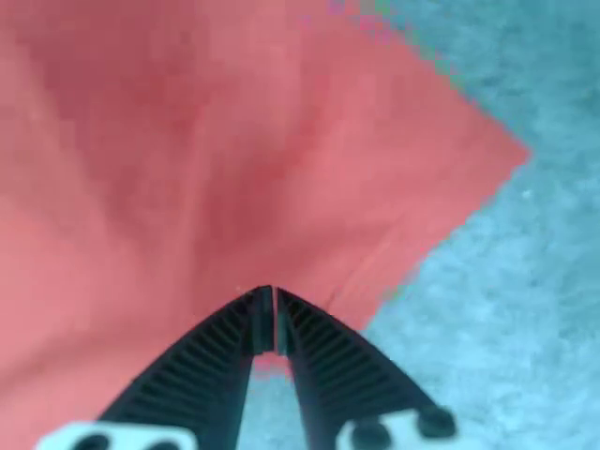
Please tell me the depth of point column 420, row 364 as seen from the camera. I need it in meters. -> 0.162 meters
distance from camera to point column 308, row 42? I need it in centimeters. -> 13.1 centimeters
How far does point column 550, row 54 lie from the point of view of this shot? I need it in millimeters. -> 126 millimeters
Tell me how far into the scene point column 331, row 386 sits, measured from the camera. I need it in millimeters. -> 91 millimeters
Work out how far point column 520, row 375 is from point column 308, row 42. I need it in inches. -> 5.6 inches
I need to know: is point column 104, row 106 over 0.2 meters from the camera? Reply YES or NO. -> NO
